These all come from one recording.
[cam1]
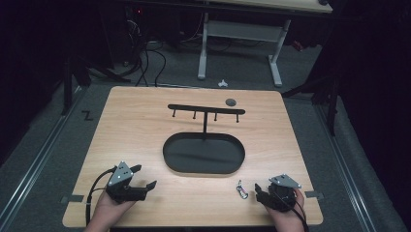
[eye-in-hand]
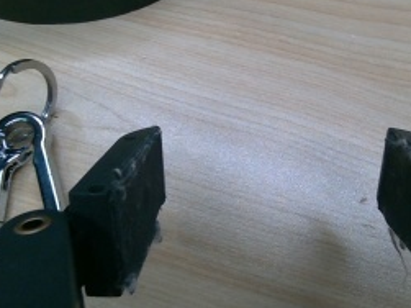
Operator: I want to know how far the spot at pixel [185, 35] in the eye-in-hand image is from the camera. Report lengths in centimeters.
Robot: 15.5
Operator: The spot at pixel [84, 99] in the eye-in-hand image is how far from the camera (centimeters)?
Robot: 14.1
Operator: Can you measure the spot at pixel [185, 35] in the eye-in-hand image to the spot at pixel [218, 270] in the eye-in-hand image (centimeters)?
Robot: 9.8
